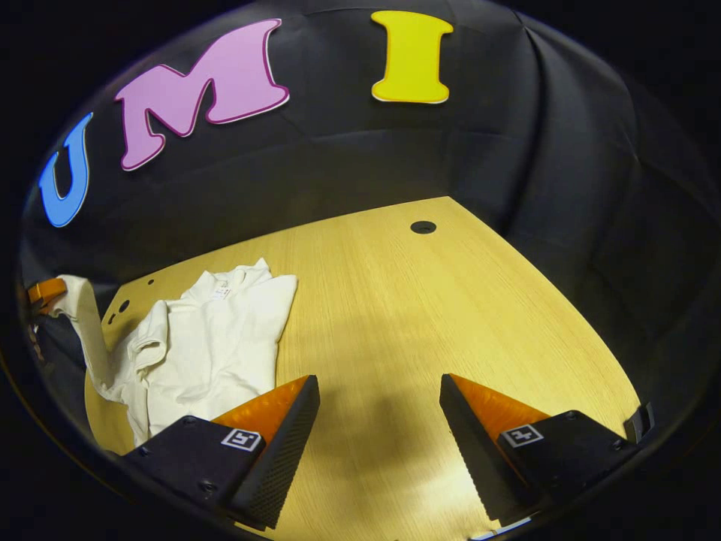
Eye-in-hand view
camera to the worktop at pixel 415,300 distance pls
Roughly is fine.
About 34 cm
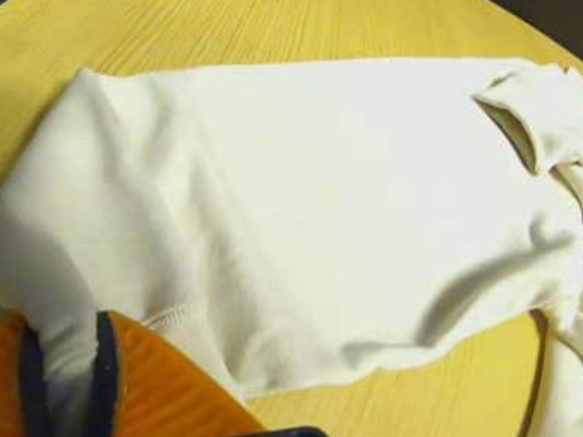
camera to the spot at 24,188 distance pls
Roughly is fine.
About 16 cm
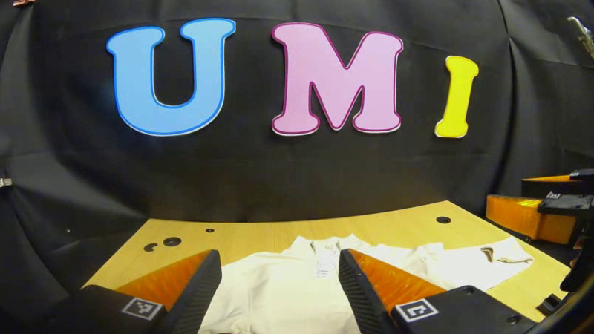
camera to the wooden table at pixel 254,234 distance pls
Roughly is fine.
About 63 cm
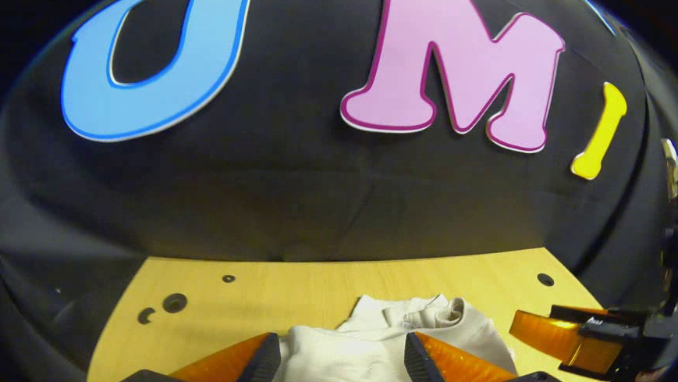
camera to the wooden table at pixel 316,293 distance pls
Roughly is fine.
About 41 cm
